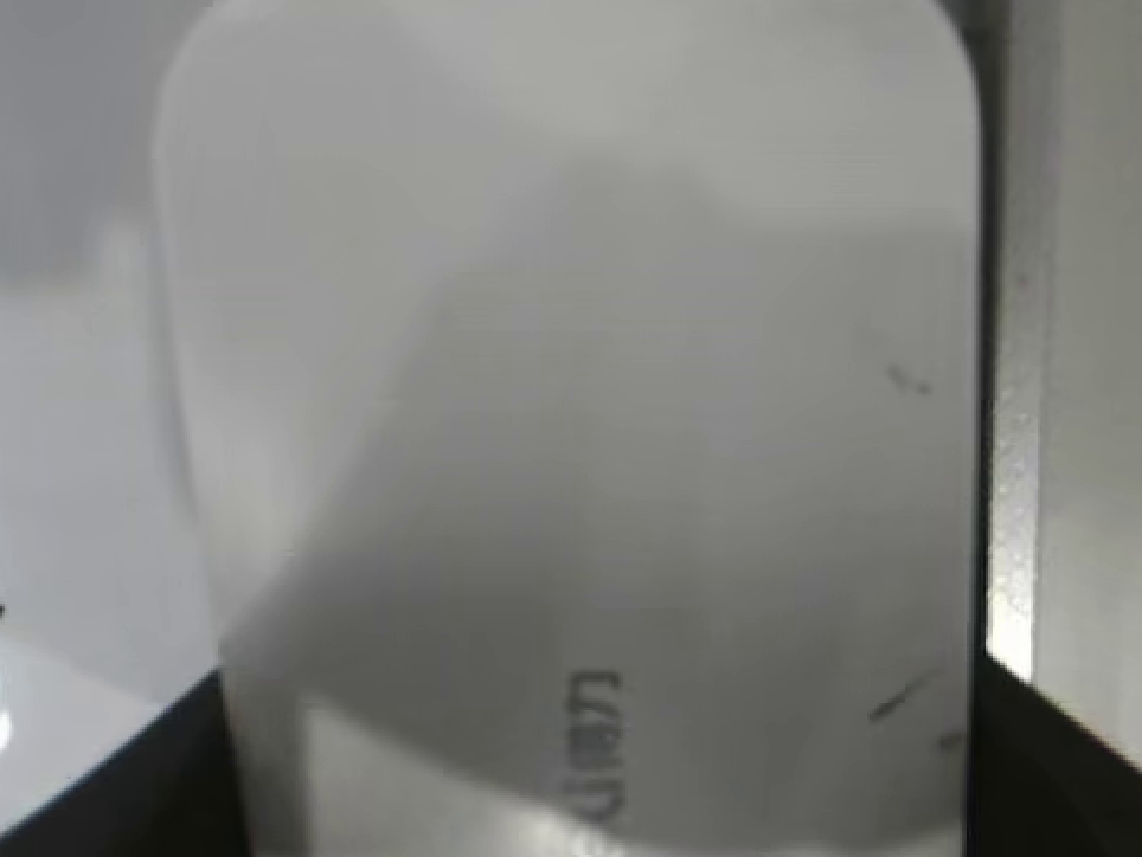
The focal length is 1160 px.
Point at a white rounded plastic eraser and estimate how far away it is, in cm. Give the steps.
Location: (572, 252)
Edge pixels: (202, 513), (972, 513)
Size in pixels = 972 - 202 = 770 px
Real size ≈ 6.0 cm
Distance = focal length * real size / size in pixels = 1160 * 6.0 / 770 = 9.0 cm
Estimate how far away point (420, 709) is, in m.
0.09
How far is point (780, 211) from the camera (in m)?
0.09
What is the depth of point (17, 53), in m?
0.11
